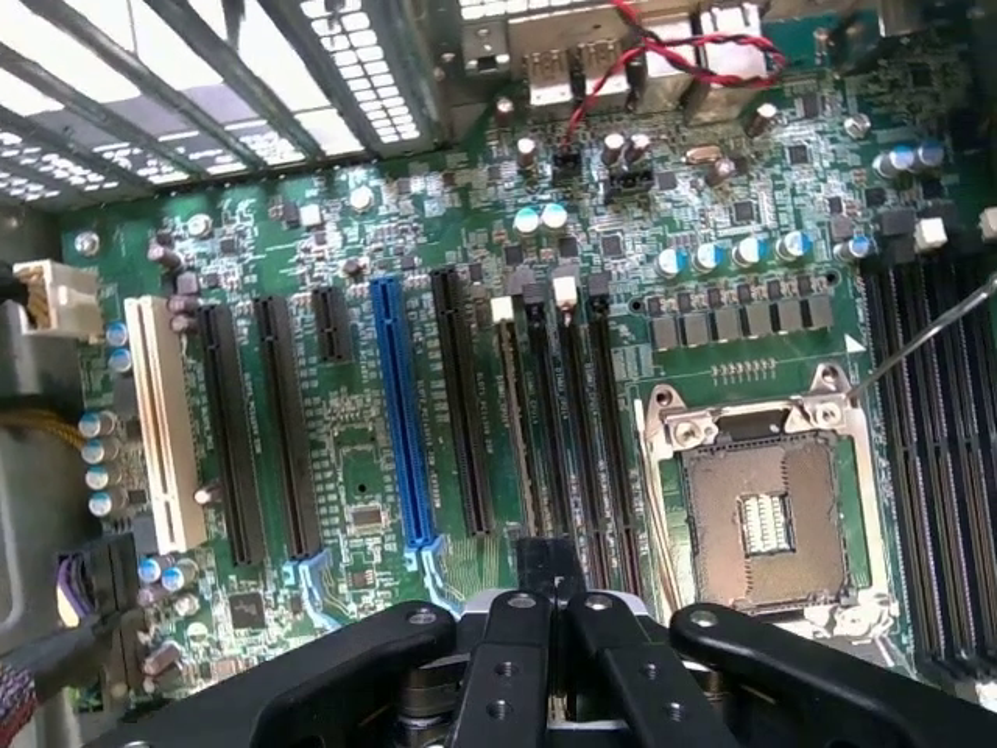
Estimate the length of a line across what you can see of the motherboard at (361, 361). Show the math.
Real span ≈ 27.6 cm
Opposite edges: (83, 372), (873, 343)
Span in pixels = √((873 − 83)² + (372 − 343)²) = 791 px
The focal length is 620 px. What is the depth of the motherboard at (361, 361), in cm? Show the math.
Depth = focal length × real span ÷ span in pixels = 620 × 27.6 ÷ 791 = 21.6 cm
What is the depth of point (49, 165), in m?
0.184
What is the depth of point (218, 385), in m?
0.208
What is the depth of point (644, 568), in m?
0.208
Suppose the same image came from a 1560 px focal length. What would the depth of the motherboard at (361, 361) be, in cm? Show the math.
Depth = focal length × real span ÷ span in pixels = 1560 × 27.6 ÷ 791 = 54.4 cm
